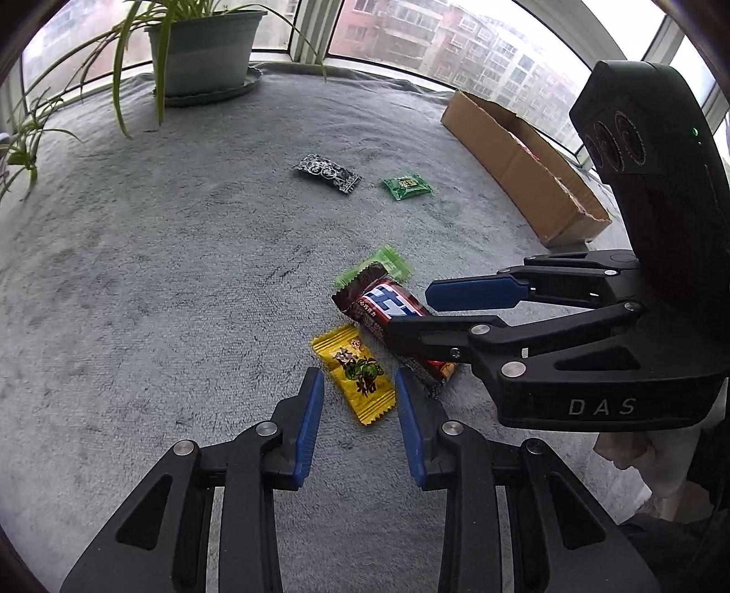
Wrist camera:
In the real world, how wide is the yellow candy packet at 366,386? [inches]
Approximately 0.9 in

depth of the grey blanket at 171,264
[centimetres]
Approximately 13.8 cm

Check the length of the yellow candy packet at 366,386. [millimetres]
Approximately 48 mm

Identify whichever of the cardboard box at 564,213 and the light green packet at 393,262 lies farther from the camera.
The cardboard box

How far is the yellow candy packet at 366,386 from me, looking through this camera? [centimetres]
Approximately 13.1 cm

